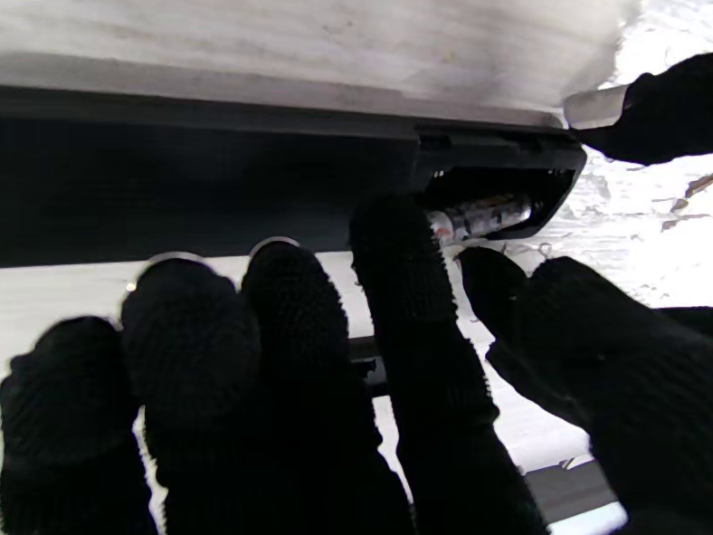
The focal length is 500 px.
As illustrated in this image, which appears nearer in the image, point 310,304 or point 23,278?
point 310,304

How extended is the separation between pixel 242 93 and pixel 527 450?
0.452 m

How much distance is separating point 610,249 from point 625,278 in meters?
0.036

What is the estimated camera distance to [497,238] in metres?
0.155

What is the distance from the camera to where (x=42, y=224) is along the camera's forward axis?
0.098 m

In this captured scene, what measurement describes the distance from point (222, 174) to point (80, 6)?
0.035 m

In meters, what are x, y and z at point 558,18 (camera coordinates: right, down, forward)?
(0.046, -0.057, 0.111)

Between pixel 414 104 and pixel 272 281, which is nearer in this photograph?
pixel 272 281

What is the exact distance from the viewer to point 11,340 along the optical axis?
138 mm

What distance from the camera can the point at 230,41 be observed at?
9.4 cm

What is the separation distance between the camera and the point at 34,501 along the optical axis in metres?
0.084

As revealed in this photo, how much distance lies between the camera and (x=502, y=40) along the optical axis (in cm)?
11.2

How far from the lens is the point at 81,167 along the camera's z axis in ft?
0.300

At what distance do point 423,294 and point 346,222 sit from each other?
3.0 centimetres

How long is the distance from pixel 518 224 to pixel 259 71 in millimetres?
91

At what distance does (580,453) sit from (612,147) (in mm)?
561

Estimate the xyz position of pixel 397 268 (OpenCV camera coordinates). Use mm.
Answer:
(8, 0, 97)

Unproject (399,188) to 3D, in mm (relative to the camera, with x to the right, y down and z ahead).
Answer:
(11, -19, 120)

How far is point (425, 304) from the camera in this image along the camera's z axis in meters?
0.099

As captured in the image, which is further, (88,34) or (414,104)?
(414,104)

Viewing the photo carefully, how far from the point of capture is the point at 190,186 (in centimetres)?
10.2

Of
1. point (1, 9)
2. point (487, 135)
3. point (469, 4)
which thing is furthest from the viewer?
point (487, 135)

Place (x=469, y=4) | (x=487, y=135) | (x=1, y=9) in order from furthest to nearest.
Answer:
(x=487, y=135)
(x=469, y=4)
(x=1, y=9)
